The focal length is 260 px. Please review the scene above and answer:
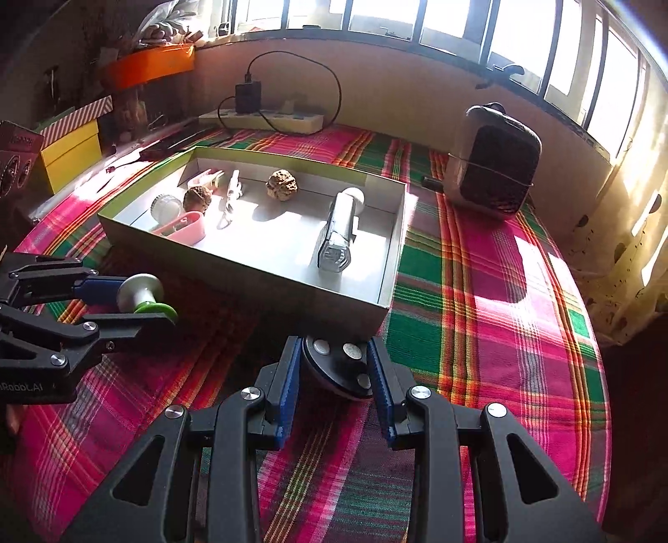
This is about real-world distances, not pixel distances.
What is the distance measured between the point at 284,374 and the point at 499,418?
7.8 cm

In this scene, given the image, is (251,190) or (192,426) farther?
(251,190)

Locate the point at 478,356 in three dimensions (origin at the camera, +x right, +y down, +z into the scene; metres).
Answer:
(0.099, 0.052, 0.149)

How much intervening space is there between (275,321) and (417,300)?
3.87 inches

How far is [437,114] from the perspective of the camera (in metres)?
0.402

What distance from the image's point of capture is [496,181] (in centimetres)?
24.0

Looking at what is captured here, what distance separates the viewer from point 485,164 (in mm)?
231

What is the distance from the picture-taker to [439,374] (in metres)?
0.138

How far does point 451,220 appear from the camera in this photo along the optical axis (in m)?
0.260

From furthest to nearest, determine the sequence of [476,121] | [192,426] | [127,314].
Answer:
[476,121] > [127,314] > [192,426]

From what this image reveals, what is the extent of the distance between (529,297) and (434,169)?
0.866ft

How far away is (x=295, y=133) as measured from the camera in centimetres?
39.5

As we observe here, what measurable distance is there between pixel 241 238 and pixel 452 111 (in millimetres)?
473

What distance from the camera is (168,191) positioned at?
228mm

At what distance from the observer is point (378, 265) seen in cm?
19.1

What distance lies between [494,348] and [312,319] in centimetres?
13.1

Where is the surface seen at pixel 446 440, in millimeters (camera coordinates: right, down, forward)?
(32, 44, 56)

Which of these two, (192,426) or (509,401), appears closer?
(192,426)

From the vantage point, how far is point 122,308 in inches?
4.39

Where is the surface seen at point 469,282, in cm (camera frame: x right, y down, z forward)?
(11.6, 0.2, 19.6)

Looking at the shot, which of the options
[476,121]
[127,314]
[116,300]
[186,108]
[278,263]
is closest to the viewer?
[127,314]

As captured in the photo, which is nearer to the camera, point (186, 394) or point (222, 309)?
point (186, 394)

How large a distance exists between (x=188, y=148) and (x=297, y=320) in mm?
367
